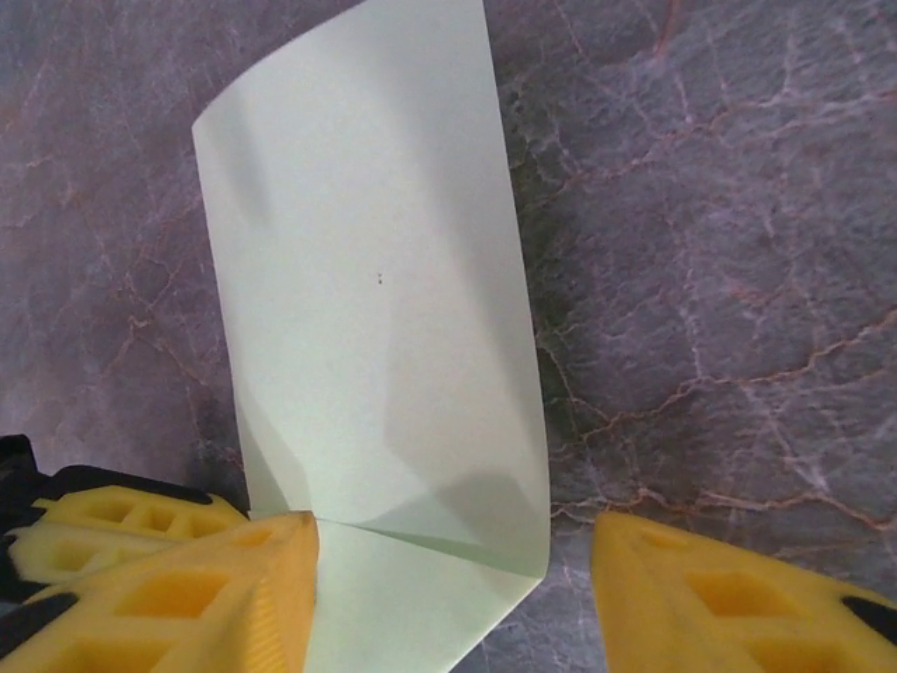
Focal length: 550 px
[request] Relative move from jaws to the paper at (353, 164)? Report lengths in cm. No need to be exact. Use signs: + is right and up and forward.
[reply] -2, 5, 6
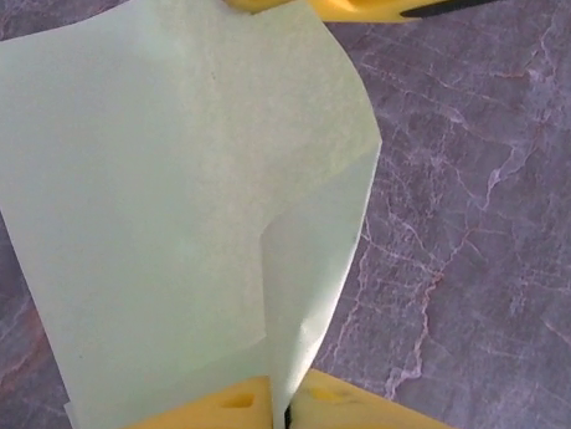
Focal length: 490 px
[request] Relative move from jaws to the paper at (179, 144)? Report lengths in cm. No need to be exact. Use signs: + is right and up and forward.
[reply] -3, 3, 5
